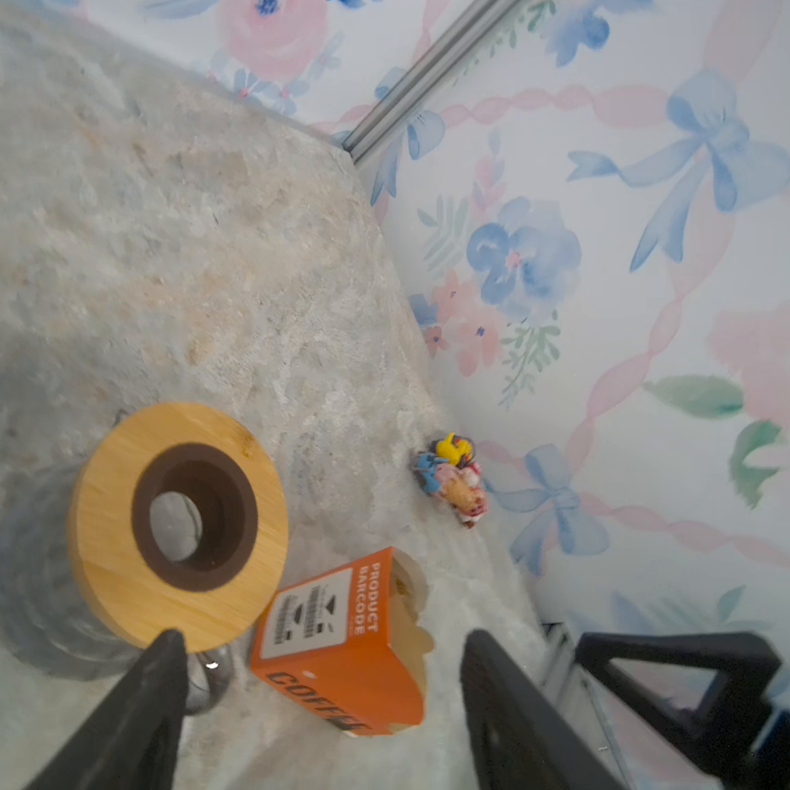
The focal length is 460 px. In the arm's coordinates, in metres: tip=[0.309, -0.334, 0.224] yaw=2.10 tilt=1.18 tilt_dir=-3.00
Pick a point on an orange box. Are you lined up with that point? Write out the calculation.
Orange box: at (342, 646)
Spot straight below the gripper: (25, 683)
Offset right in the picture ≈ 0.134 m
Offset up in the picture ≈ 0.017 m
Picture right, in the arm's axes = (cos(yaw), sin(yaw)) = (cos(2.10), sin(2.10)) = (-0.505, 0.863)
Picture up, in the arm's axes = (-sin(yaw), cos(yaw)) = (-0.863, -0.505)
Move = offset right × picture right + offset up × picture up = 0.134 × (-0.505, 0.863) + 0.017 × (-0.863, -0.505) = (-0.082, 0.107) m
New position = tip + move = (0.309, -0.334) + (-0.082, 0.107) = (0.227, -0.227) m
Length of the move = √((-0.082)² + 0.107²) = 0.135 m
Lined up (within 0.02 m)? 0.135 ≥ 0.02, so no
